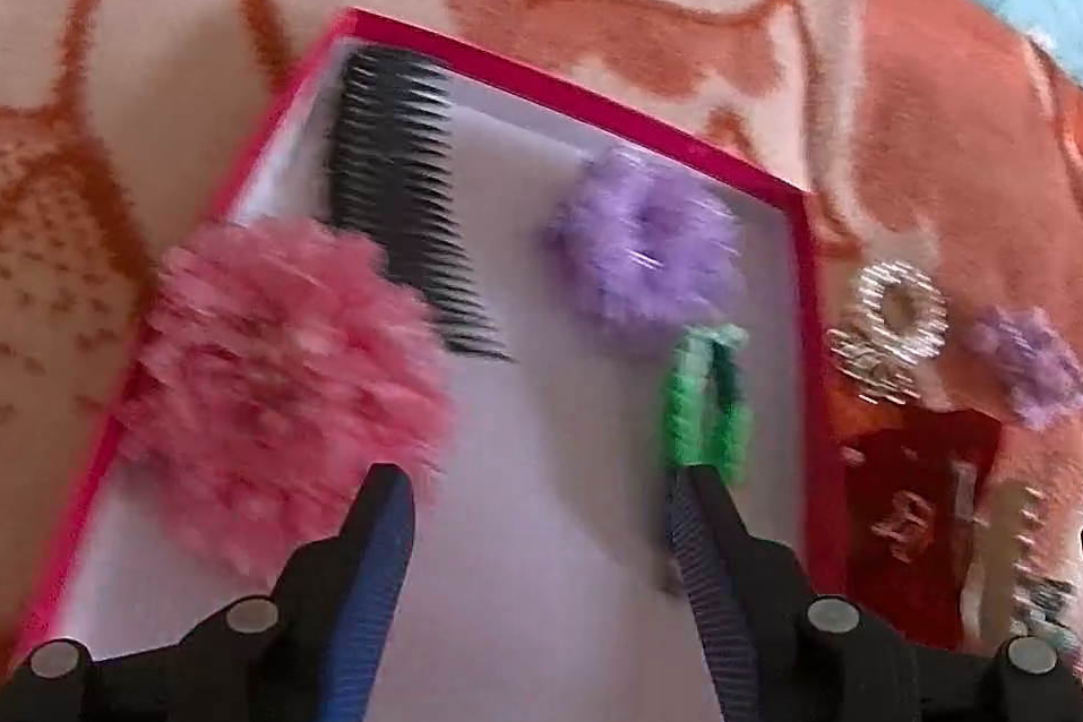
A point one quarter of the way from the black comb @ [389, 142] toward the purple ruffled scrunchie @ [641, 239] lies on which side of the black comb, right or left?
right
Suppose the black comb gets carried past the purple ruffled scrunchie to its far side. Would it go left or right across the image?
right
